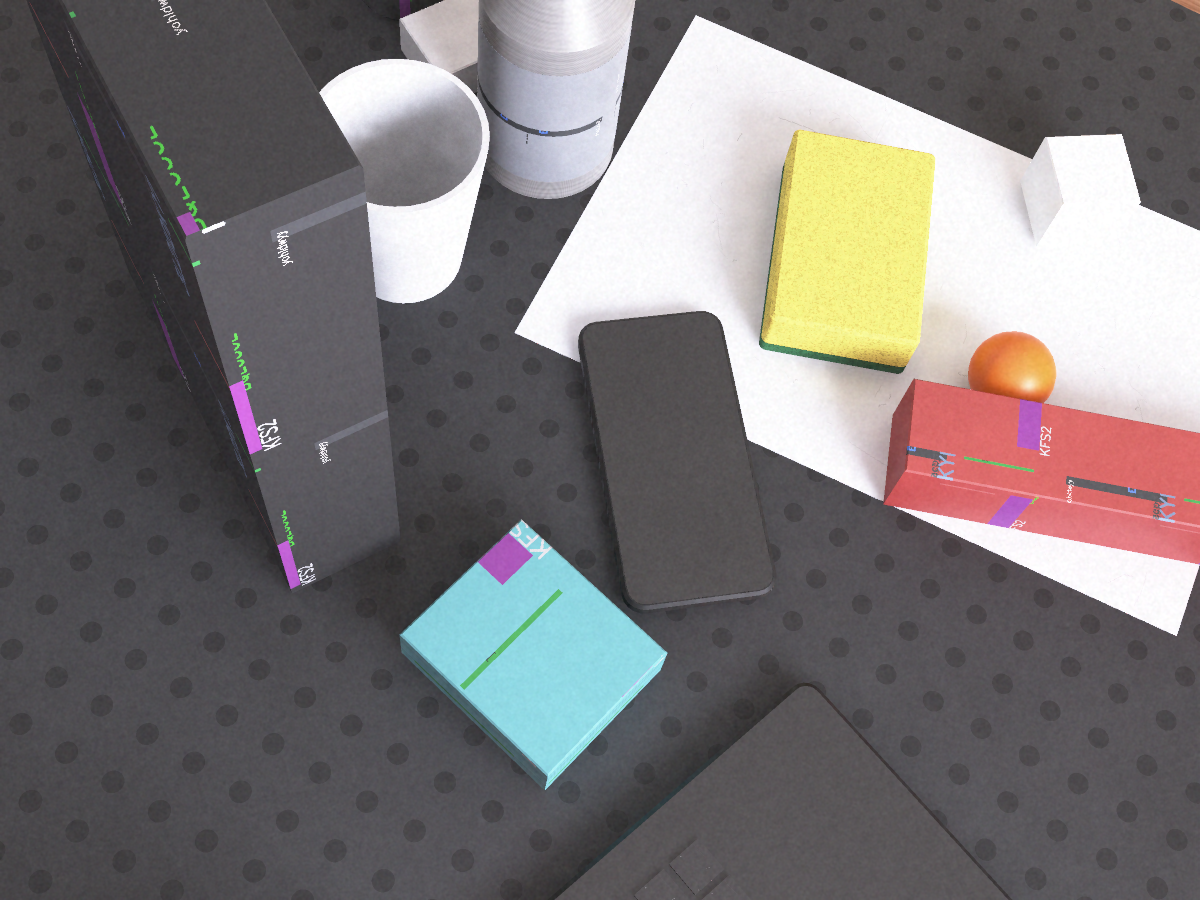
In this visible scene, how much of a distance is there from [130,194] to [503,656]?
9.57 inches

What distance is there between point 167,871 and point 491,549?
18.4 centimetres

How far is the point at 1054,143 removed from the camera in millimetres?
767

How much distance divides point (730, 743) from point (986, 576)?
0.481 feet

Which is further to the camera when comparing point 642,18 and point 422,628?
point 642,18

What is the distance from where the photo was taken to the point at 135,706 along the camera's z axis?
25.96 inches

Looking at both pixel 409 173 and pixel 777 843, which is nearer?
pixel 777 843

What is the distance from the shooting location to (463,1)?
792mm

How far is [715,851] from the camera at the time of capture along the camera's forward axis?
642mm

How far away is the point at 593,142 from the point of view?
74.7cm

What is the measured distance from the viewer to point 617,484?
70.9cm

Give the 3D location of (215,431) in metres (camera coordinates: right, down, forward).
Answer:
(-0.164, -0.008, 0.673)

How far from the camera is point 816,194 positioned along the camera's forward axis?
2.471 ft

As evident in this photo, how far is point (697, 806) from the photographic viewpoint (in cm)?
64.9

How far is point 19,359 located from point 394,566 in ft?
0.65

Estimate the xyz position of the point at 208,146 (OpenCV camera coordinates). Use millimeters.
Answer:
(-107, -83, 432)

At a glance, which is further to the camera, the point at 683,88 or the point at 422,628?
the point at 683,88
